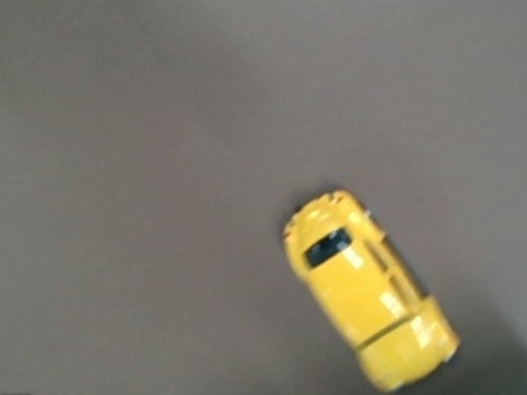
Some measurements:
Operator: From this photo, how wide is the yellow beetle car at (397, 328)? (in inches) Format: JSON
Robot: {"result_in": 1.8}
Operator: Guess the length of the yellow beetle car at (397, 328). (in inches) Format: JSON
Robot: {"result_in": 4.1}
